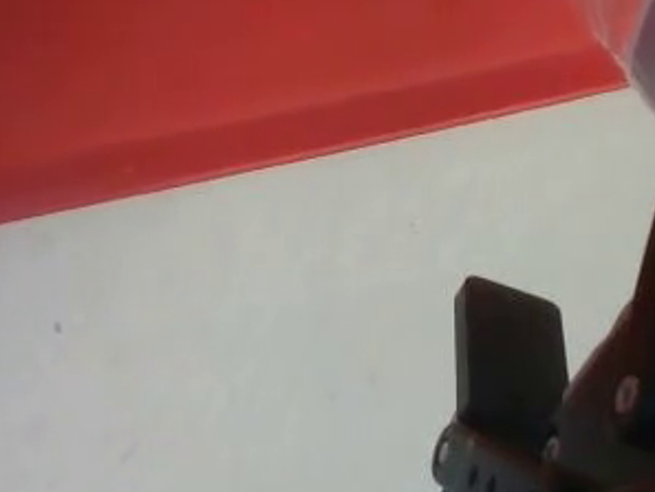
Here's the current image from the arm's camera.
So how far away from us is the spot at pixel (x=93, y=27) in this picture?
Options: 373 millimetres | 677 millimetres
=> 373 millimetres
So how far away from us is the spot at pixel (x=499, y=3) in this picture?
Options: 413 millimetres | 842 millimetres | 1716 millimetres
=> 413 millimetres
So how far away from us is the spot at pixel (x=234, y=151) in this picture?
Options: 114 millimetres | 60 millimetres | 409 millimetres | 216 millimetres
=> 409 millimetres
